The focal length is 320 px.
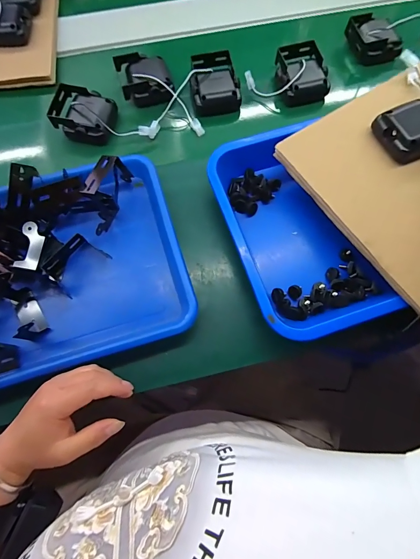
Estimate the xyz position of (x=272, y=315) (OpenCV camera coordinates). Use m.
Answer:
(0.067, 0.038, 0.345)

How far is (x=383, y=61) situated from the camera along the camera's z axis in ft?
1.67

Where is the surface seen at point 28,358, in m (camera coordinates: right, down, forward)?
(-0.211, 0.092, 0.376)

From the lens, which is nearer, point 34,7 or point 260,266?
point 260,266

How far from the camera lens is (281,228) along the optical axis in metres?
0.44

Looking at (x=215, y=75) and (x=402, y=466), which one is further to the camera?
(x=215, y=75)

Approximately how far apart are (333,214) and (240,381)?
0.33 m

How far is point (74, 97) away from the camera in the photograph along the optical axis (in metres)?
0.47

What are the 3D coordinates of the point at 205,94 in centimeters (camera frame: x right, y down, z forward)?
(-0.7, -27.1, 46.3)

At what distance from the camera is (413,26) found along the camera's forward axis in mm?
520

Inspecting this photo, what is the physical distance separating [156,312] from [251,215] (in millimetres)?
180

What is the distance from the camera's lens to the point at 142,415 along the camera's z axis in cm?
60.1

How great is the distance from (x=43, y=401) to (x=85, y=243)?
19.4cm

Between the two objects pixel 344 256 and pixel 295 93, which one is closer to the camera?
pixel 344 256

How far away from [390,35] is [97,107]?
0.47 m

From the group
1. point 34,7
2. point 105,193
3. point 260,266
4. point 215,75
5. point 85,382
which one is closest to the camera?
point 85,382

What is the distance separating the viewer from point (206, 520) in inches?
8.92

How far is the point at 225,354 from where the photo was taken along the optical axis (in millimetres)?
394

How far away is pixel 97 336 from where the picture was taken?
38.1 centimetres

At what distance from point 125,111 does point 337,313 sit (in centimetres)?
43.6

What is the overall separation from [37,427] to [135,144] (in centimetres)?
38.3

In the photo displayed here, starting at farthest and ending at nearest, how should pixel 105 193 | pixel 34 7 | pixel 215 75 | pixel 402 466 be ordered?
pixel 34 7
pixel 215 75
pixel 105 193
pixel 402 466

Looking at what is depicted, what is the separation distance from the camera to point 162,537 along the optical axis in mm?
231
